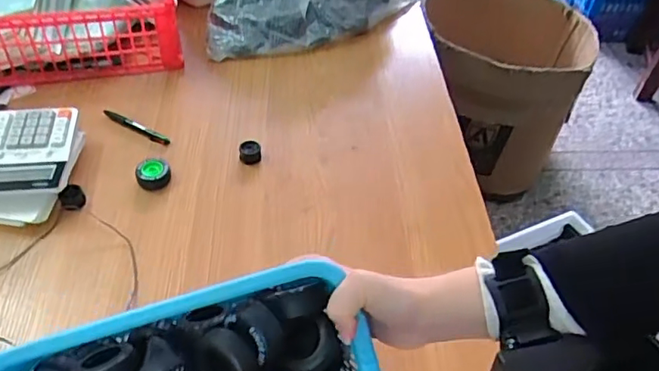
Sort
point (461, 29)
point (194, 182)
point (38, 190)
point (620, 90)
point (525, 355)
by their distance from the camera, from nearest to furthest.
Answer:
point (525, 355) < point (38, 190) < point (194, 182) < point (461, 29) < point (620, 90)

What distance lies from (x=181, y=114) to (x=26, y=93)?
0.29m

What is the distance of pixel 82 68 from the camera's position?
96.3cm

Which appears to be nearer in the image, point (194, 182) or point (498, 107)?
point (194, 182)

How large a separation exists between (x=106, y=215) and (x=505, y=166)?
118.0cm

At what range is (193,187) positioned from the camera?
0.82 meters

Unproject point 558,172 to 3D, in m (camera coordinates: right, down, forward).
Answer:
(0.726, -0.045, 1.837)

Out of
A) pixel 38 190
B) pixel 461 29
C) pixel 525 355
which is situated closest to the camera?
pixel 525 355

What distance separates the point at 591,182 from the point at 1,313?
1678 mm

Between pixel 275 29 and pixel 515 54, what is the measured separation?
2.606ft

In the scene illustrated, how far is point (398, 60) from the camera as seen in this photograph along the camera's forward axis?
103.6 cm

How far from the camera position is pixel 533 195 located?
174.3 centimetres

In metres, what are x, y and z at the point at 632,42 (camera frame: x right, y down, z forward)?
(1.054, -0.505, 2.020)

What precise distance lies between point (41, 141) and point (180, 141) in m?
0.21

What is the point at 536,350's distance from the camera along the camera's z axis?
16.39 inches

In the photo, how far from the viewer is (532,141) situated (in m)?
1.56

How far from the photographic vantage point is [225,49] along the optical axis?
103.2cm

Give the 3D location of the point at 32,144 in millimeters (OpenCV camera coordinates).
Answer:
(-442, -61, 787)

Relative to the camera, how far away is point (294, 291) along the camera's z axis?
17.71 inches

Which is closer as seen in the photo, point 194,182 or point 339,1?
point 194,182

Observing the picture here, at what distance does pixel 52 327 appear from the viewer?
2.186 ft

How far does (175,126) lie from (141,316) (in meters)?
0.55
